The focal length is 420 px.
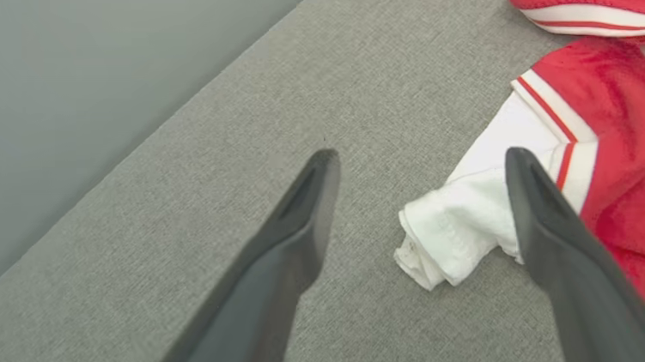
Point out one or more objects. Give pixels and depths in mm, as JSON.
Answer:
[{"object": "bunched cuff", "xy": [449, 226], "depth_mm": 196}]

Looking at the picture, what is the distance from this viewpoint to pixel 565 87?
0.703 ft

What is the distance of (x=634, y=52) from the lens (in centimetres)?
20.6

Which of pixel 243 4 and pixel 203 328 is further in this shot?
pixel 243 4

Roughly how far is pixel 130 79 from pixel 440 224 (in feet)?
1.434

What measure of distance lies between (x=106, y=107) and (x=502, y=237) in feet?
1.567

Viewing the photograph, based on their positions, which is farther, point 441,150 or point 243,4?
point 243,4

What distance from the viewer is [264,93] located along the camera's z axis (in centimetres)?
30.4

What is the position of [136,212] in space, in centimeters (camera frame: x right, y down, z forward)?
(-11.9, 1.9, 30.5)

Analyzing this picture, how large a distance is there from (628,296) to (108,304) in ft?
0.952

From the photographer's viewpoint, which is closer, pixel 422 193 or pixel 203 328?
pixel 203 328

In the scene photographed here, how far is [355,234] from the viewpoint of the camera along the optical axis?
243mm

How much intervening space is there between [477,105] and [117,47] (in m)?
0.397

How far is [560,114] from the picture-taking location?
8.45 inches

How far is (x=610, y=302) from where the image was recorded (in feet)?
0.193

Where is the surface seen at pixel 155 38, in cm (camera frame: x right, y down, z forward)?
(-18.2, -15.9, 48.6)

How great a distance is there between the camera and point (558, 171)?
6.85 inches

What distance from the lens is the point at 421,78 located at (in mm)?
262
